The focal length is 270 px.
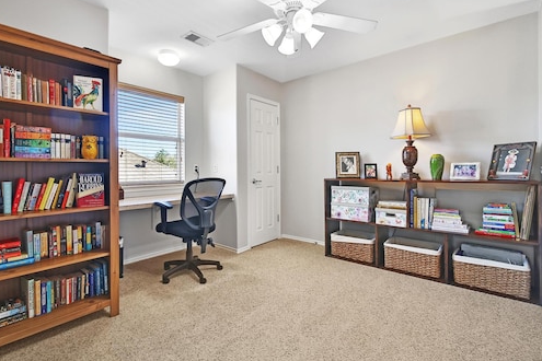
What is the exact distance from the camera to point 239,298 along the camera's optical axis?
7.70 feet

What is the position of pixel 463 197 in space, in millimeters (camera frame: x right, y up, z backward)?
(1937, -160, -2935)

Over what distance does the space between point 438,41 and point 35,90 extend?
374cm

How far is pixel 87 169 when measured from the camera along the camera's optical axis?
2.11 meters

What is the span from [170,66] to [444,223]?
354 cm

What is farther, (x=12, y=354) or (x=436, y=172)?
(x=436, y=172)

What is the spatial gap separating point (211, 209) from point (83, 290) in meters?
1.20

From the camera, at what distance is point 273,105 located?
13.7 ft

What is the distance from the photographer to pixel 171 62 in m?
3.08

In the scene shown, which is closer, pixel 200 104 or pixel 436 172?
pixel 436 172

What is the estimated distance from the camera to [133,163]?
3.23 meters

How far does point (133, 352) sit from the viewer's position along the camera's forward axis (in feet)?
5.31

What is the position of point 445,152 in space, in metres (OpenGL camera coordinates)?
(1.83, 0.31, -3.03)

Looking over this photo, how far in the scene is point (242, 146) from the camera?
3.63 m

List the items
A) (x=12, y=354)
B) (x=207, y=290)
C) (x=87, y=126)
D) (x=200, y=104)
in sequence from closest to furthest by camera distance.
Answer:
(x=12, y=354)
(x=87, y=126)
(x=207, y=290)
(x=200, y=104)

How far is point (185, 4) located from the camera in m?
2.20

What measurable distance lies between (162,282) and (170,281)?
0.08 meters

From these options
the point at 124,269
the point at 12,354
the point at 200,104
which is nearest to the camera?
the point at 12,354

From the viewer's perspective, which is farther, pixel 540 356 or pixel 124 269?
pixel 124 269

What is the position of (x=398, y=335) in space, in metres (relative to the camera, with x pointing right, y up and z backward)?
(0.81, -1.00, -1.89)

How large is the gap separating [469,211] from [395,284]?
1083mm

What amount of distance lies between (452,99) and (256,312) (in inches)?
113

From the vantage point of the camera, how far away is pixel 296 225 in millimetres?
4251
